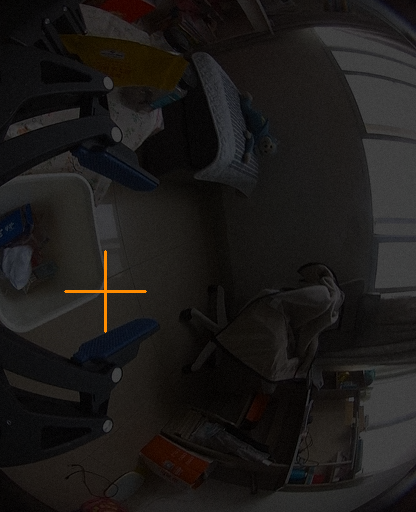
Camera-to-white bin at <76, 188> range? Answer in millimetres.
285
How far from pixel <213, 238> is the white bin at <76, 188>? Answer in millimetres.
1058
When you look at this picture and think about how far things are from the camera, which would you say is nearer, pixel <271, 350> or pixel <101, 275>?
pixel <101, 275>
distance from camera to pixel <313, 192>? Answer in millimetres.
988
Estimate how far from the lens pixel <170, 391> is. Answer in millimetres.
850
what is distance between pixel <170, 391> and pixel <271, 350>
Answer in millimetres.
585
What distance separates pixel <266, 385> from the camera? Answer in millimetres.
761
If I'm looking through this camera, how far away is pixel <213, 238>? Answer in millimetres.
1306
